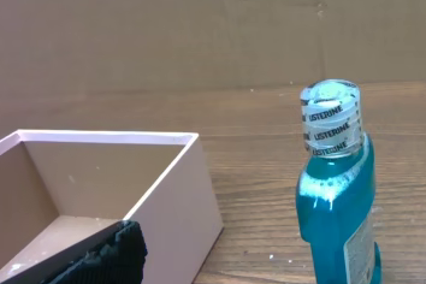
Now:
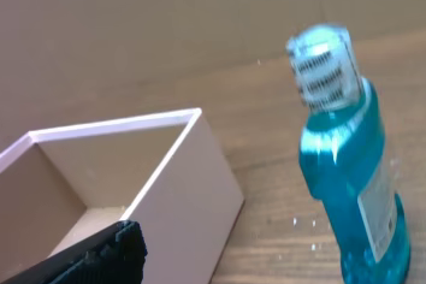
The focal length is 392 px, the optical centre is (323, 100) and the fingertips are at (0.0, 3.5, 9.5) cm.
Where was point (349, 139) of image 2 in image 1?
[346, 188]
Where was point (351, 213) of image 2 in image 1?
[335, 258]
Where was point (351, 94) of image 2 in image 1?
[353, 147]
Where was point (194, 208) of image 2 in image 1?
[177, 231]
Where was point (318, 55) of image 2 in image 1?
[329, 109]
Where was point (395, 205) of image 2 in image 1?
[374, 254]
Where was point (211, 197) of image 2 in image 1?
[193, 222]
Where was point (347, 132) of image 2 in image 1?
[344, 182]
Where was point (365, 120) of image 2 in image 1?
[361, 173]
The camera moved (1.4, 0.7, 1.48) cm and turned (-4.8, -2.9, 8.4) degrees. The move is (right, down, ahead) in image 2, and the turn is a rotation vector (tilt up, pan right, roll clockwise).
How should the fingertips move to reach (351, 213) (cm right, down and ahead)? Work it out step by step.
Match in image 1: (335, 258)
Lens distortion: small
Corrected for the turn = (335, 258) rotated by (4.8, 2.9, -8.4) degrees = (374, 217)
Shift in x = 374 - 351 = 23 px
Pixels from centre = 374 - 323 = 51 px
Depth = (focal length * move right - pixels from centre * move ahead) / shift = (392 * 1.4 - 51 * 1.48) / 23 = (548.8 - 75.48) / 23 = 473.32 / 23 = 20.6 cm
Right of the camera = (x - centre x) * depth / focal length = (351 - 323) * 20.6 / 392 = 1.5 cm
Down from the camera = (y - centre y) * depth / focal length = (213 - 100) * 20.6 / 392 = 5.9 cm
From the fingertips = (right, down, depth) - fingertips = (1.5, 5.9, 20.6) - (0.0, 3.5, 9.5) = (1.5, 2.4, 11.1) cm
Between the fingers? no
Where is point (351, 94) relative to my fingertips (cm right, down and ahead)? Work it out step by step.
Match in image 1: (353, 147)
Lens distortion: small
Corrected for the turn = (353, 147) rotated by (4.8, 2.9, -8.4) degrees = (377, 108)
Shift in x = 377 - 351 = 26 px
Pixels from centre = 377 - 323 = 54 px
Depth = (focal length * move right - pixels from centre * move ahead) / shift = (392 * 1.4 - 54 * 1.48) / 26 = (548.8 - 79.92) / 26 = 468.88 / 26 = 18.0 cm
Right of the camera = (x - centre x) * depth / focal length = (351 - 323) * 18.0 / 392 = 1.3 cm
Down from the camera = (y - centre y) * depth / focal length = (94 - 100) * 18.0 / 392 = -0.3 cm
From the fingertips = (right, down, depth) - fingertips = (1.3, -0.3, 18.0) - (0.0, 3.5, 9.5) = (1.3, -3.8, 8.5) cm
Between the fingers? no
